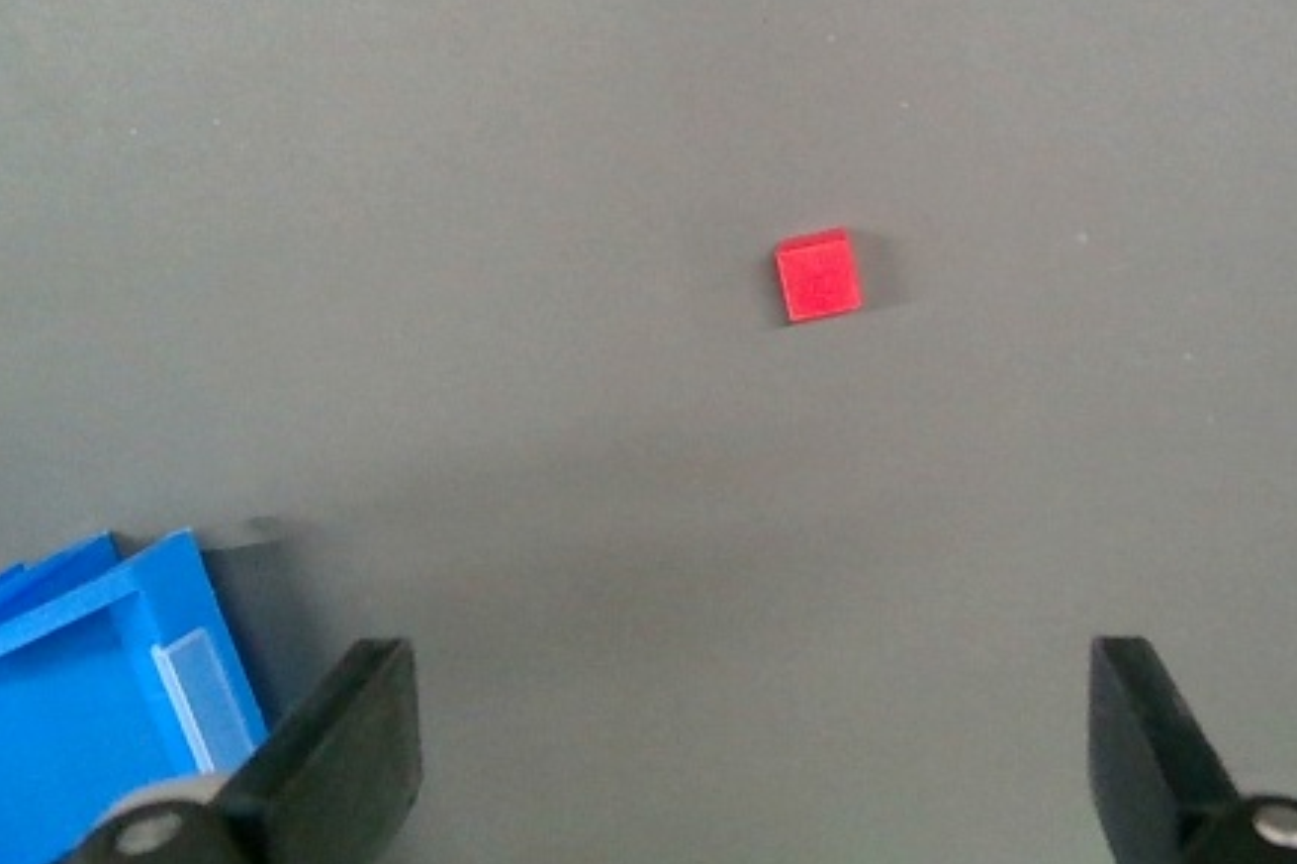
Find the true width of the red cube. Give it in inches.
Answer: About 1.5 in, judging by the image.
